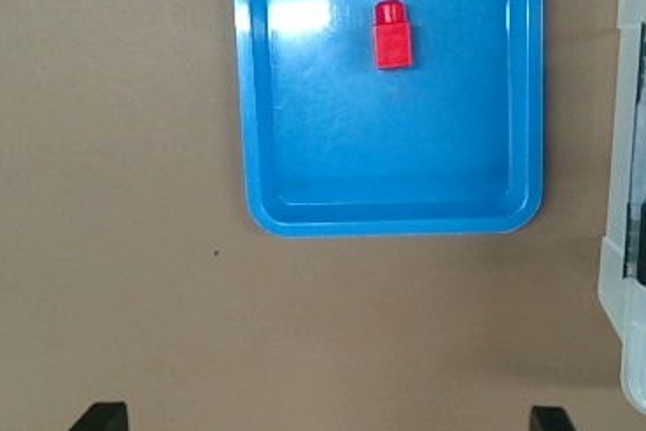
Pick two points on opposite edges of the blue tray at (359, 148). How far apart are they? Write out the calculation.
Actual span ≈ 26.5 cm
Edges: (237, 43), (541, 33)
Span in the image = √((541 − 237)² + (43 − 33)²) = 304 px
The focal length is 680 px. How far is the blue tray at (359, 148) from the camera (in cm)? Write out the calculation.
Depth = focal length × actual span ÷ span in the image = 680 × 26.5 ÷ 304 = 59.3 cm
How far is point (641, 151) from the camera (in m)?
0.464
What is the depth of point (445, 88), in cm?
61.9
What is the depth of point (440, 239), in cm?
64.5
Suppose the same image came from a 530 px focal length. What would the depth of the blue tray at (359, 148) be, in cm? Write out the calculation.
Depth = focal length × actual span ÷ span in the image = 530 × 26.5 ÷ 304 = 46.2 cm
